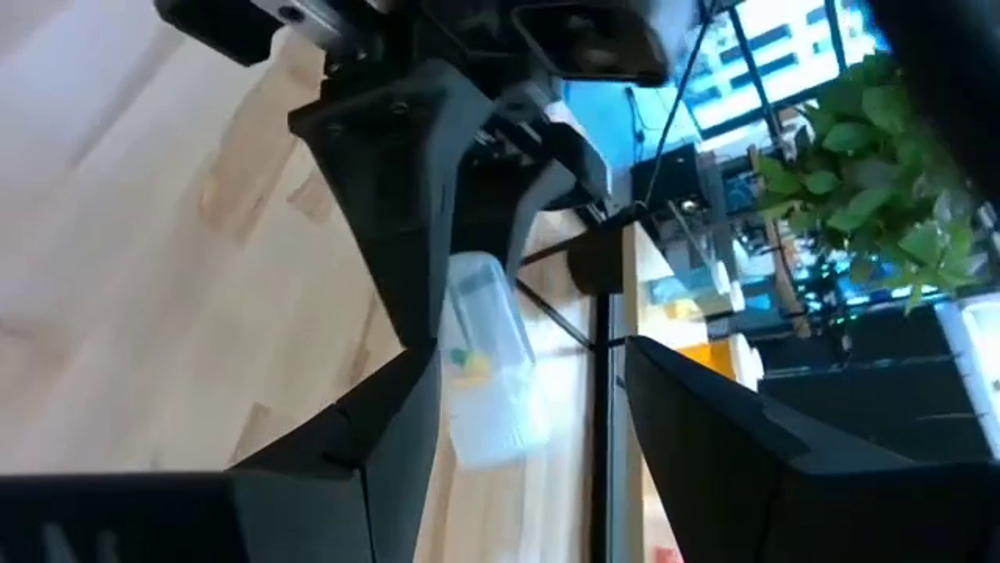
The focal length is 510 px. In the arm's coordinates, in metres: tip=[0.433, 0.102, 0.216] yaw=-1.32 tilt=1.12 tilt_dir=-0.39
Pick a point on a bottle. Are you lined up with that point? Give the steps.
Bottle: pixel (480, 358)
Where the gripper would land, going straight down: (145, 449)
Error right in the image ≈ 0.020 m
Error up in the image ≈ 0.013 m
Image right, in the arm's axes = (cos(yaw), sin(yaw)) = (cos(-1.32), sin(-1.32)) = (0.248, -0.969)
Image up, in the arm's axes = (-sin(yaw), cos(yaw)) = (0.969, 0.248)
Move = error right · image right + error up · image up = 0.020 · (0.248, -0.969) + 0.013 · (0.969, 0.248) = (0.018, -0.016) m
New position = tip + move = (0.433, 0.102) + (0.018, -0.016) = (0.451, 0.086) m
Distance to move = √(0.018² + (-0.016)²) = 0.024 m
Lined up (within 0.02 m)? 0.024 ≥ 0.02, so no
